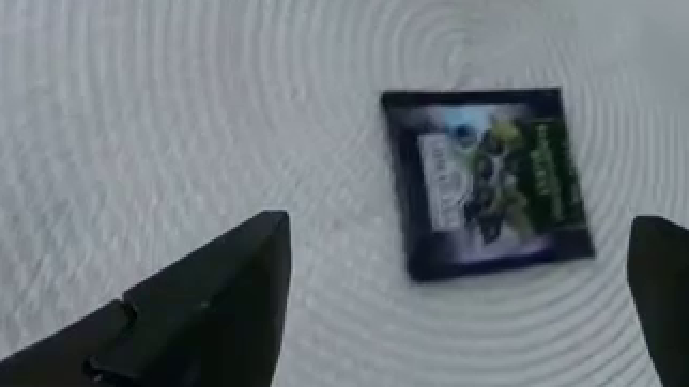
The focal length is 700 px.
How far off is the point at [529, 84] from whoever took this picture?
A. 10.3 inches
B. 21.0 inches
A.
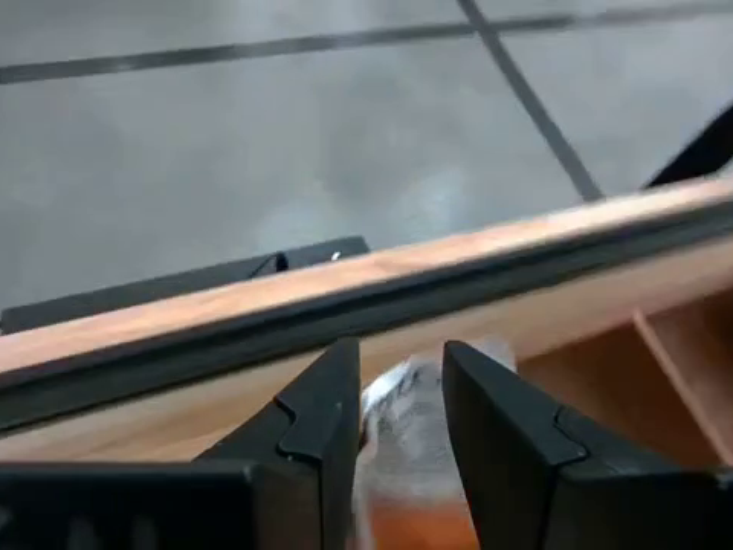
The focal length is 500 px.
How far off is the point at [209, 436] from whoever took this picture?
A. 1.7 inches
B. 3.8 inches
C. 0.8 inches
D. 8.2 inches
D.
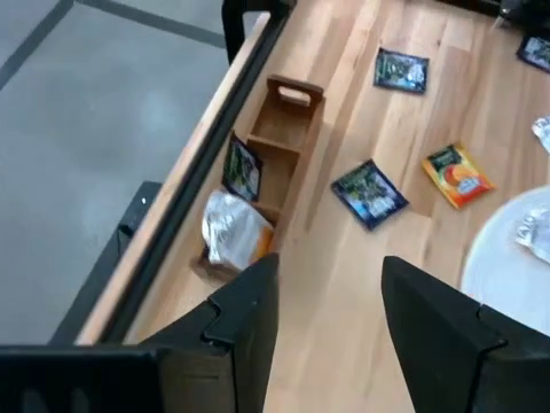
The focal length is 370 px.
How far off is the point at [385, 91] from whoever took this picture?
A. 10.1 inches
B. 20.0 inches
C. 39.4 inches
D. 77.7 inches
B.
